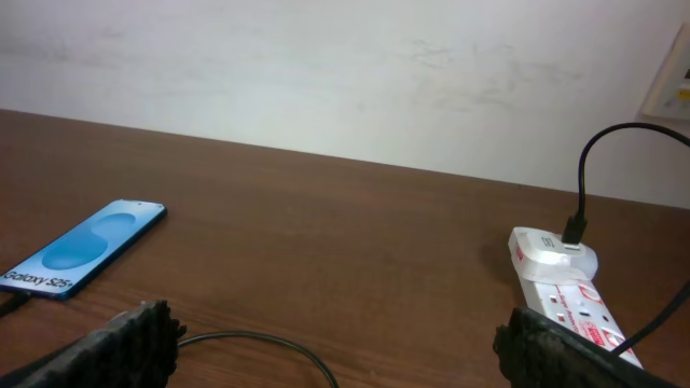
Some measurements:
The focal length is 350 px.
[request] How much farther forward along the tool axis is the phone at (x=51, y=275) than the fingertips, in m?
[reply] 0.188 m
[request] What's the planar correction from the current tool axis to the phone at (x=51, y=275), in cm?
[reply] 27.2 cm to the left and 13.3 cm down
